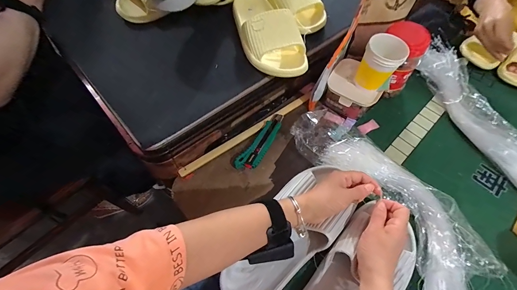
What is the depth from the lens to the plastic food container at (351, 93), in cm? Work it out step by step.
Edge pixels: (359, 61), (328, 108)
Physical span parallel to the image plane ≈ 12.4 cm
Span in the image = √((359 - 328)² + (108 - 61)²) = 56 px
Focal length ≈ 260 px
Depth = focal length · physical span / span in the image = 260 · 12.4 / 56 = 57.6 cm
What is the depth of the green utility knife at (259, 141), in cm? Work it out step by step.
Edge pixels: (283, 115), (237, 169)
Physical span parallel to the image plane ≈ 14.3 cm
Span in the image = √((283 - 237)² + (169 - 115)²) = 71 px
Depth = focal length · physical span / span in the image = 260 · 14.3 / 71 = 52.4 cm
